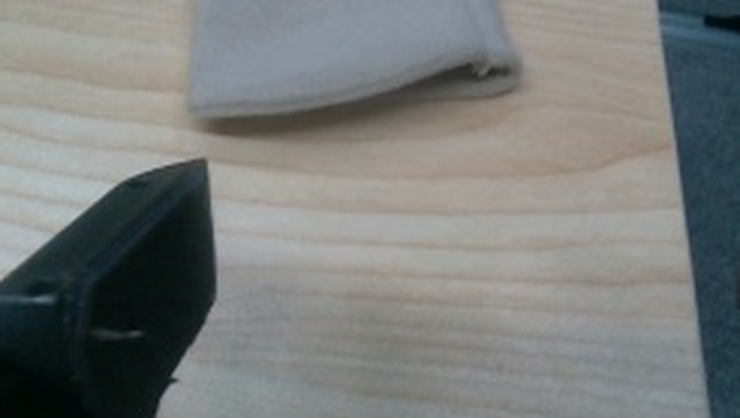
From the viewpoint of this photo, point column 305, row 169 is 156 millimeters away.
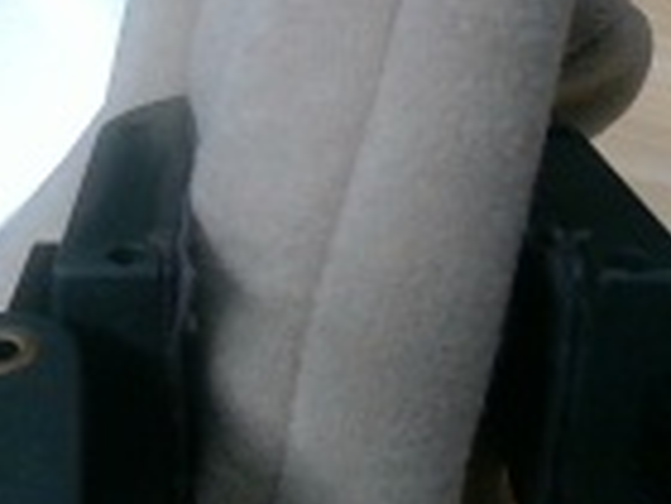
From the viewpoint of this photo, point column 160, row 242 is 77 millimeters away.
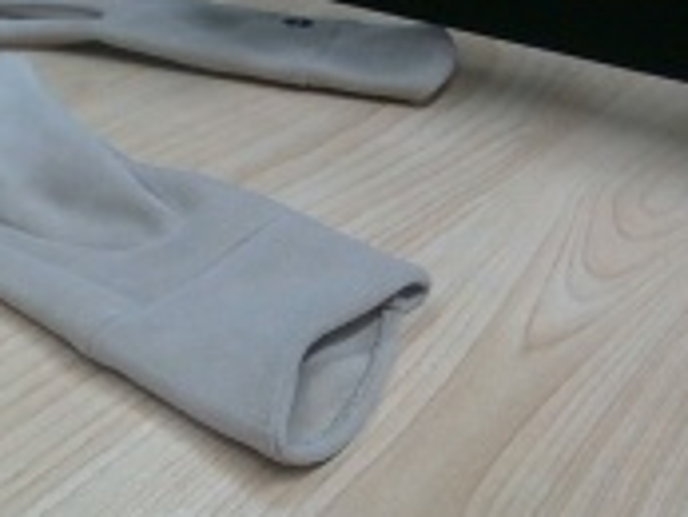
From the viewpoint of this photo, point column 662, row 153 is 347 millimeters away.
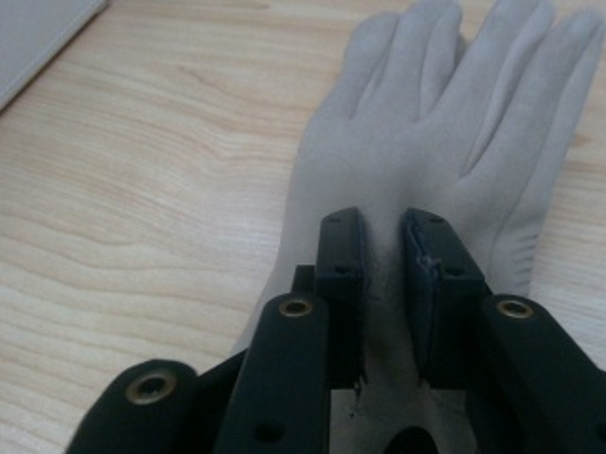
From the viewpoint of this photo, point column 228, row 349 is 137 millimeters away.
